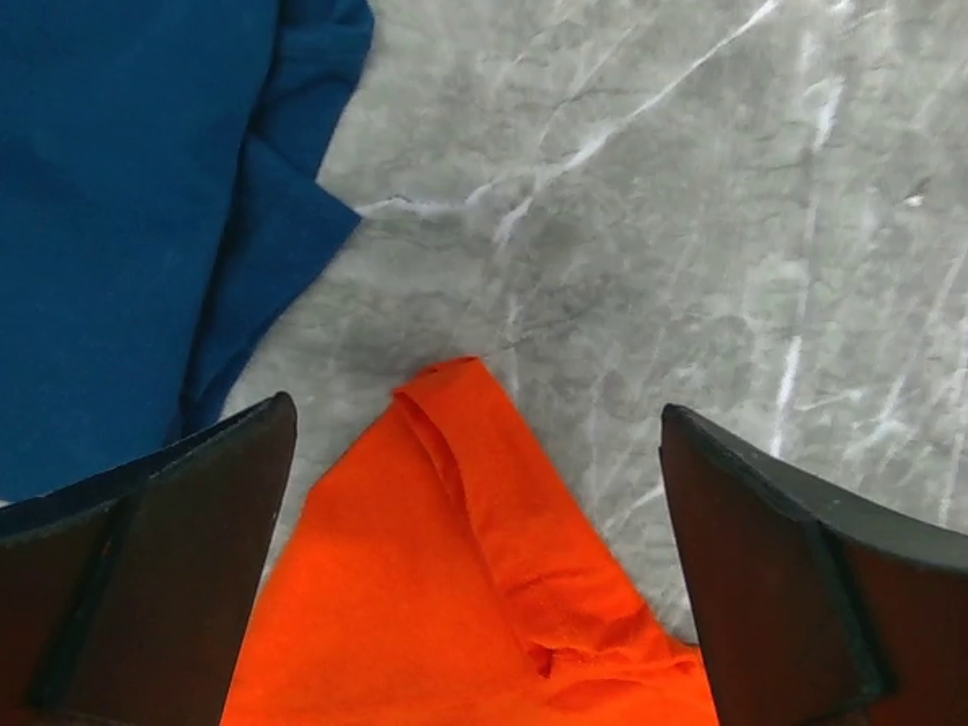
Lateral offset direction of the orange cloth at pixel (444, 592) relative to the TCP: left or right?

left

